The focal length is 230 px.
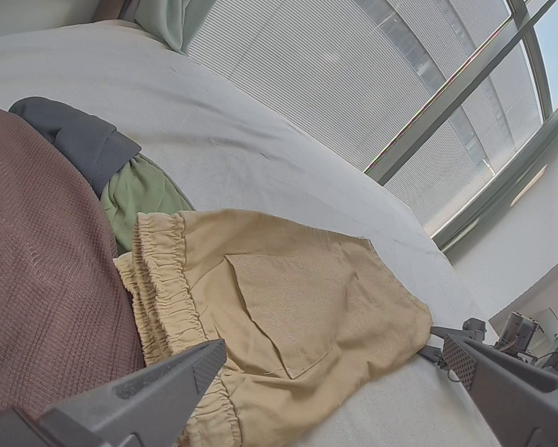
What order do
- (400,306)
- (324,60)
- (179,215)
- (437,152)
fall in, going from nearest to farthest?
(179,215) → (400,306) → (324,60) → (437,152)

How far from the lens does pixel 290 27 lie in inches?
35.35

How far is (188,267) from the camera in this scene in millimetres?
168

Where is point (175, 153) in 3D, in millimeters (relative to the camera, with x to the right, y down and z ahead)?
(-156, -102, 336)

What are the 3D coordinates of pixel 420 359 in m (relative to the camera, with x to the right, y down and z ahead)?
(0.230, 0.236, 0.311)

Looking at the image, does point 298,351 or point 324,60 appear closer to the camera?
point 298,351

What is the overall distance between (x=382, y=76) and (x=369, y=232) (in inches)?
40.04

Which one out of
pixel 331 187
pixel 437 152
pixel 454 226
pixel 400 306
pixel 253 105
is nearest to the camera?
pixel 400 306

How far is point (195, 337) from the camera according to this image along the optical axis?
5.26 inches

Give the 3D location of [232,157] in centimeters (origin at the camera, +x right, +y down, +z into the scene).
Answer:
(-9.0, -12.4, 43.8)

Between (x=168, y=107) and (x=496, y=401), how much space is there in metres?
0.55

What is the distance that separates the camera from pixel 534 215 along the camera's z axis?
1186mm

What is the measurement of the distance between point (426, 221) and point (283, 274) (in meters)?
1.99

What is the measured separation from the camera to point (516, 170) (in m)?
1.26

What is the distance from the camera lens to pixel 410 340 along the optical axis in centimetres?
30.0

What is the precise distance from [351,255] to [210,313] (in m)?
0.32

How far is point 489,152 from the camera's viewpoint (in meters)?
1.34

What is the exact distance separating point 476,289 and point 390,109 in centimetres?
164.7

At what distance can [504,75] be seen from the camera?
3.074 feet

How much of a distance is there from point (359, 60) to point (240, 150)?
1.01 metres

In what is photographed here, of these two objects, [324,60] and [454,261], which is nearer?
[324,60]

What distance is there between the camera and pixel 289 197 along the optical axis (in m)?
0.46

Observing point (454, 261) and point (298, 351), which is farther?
point (454, 261)
